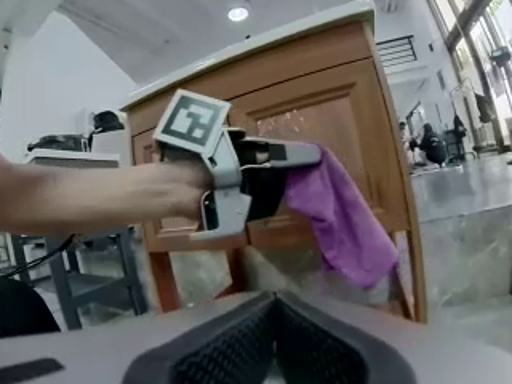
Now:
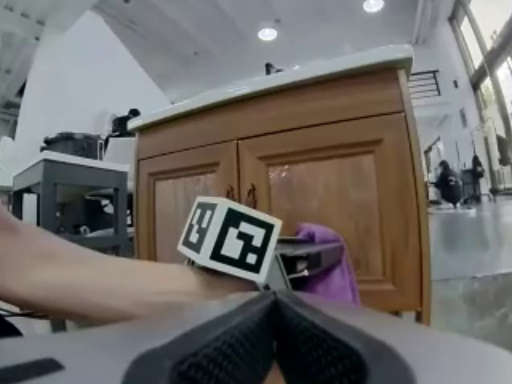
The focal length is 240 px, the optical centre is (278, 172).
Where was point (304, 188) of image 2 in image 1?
[290, 134]
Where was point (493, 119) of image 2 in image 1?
[470, 78]
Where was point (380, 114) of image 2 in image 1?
[350, 61]
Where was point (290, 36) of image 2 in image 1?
[260, 12]
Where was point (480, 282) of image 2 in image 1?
[467, 219]
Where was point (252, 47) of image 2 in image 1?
[222, 28]
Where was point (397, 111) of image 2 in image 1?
[366, 57]
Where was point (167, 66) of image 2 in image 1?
[139, 59]
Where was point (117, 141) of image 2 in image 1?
[101, 136]
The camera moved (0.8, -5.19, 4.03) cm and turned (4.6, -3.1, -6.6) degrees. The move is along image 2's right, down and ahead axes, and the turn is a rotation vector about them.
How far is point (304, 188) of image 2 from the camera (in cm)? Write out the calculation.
Match in image 1: (290, 134)
Lens distortion: small
Without the rotation = (290, 134) rotated by (-4.6, 3.1, 6.6) degrees = (306, 156)
Shift in y = 156 - 188 = -32 px
Pixels from centre = 156 - 172 = -16 px
Depth = (focal length * move down - pixels from centre * move ahead) / shift = (240 * (-5.19) - (-16) * 4.03) / (-32) = (-1245.6 - (-64.48)) / (-32) = -1181.12 / (-32) = 36.9 cm
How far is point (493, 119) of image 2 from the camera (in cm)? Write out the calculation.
Match in image 1: (470, 78)
Lens distortion: too large to triangulate
Depth by eye: about 369.6 cm
